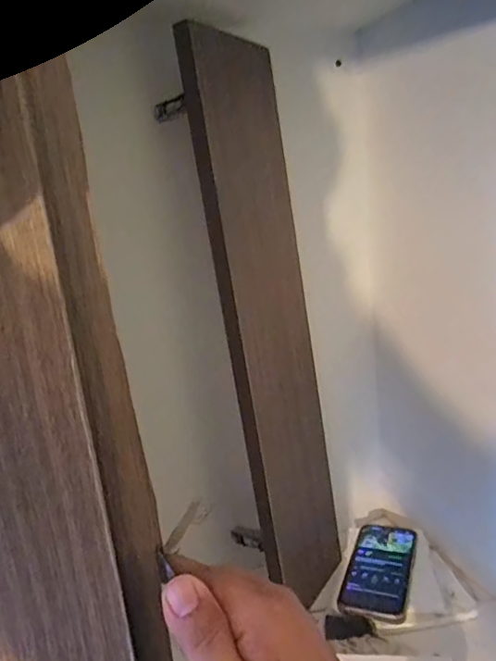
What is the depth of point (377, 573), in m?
0.676
